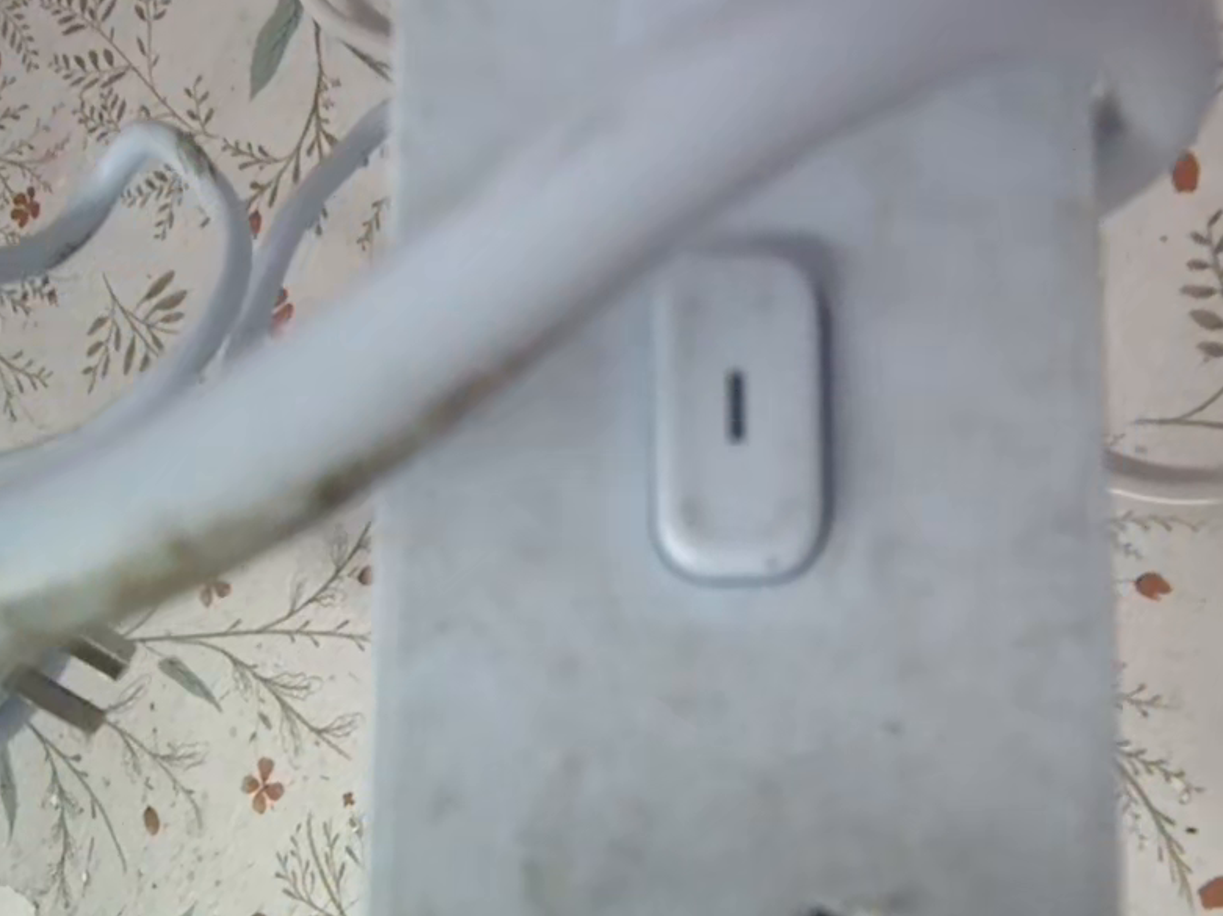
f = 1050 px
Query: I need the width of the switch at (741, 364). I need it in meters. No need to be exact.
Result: 0.01 m, roughly.
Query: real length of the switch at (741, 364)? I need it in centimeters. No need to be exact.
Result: About 2 cm.
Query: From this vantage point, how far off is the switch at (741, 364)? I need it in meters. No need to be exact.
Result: 0.06 m.
